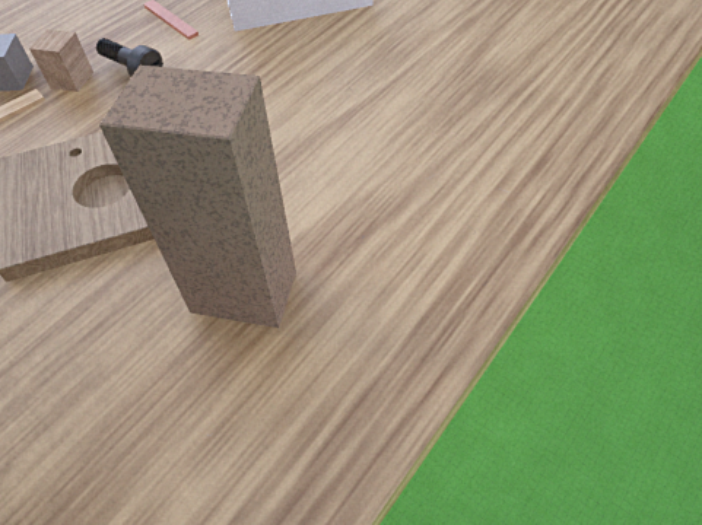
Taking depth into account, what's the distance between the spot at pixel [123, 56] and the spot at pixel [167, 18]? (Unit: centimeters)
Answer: about 8.7 cm
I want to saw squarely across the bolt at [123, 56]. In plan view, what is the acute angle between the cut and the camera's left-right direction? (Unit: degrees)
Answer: about 54 degrees
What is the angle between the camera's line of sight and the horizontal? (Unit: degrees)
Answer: about 54 degrees
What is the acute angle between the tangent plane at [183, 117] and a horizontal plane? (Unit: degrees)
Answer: about 0 degrees
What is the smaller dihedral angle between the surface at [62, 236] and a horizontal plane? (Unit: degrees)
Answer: about 0 degrees
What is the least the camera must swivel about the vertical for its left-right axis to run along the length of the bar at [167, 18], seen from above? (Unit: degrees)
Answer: about 47 degrees
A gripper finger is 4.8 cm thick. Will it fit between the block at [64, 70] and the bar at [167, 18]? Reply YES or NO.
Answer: YES
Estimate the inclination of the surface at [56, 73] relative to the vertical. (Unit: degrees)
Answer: about 0 degrees
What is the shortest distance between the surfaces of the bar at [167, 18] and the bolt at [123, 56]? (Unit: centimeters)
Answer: about 4.7 cm
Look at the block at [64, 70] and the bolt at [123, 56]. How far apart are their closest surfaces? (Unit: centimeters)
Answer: about 1.1 cm
